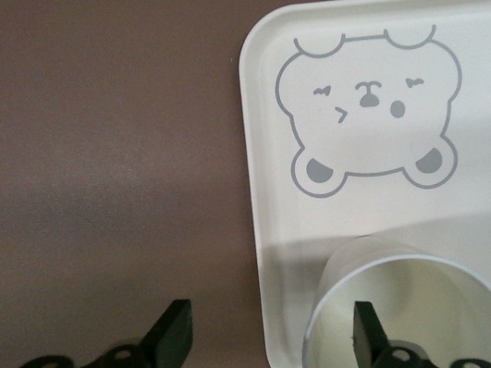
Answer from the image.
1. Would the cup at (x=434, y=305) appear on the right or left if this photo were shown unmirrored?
right
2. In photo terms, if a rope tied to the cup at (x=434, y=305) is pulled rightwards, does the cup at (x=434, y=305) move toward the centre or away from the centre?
away from the centre
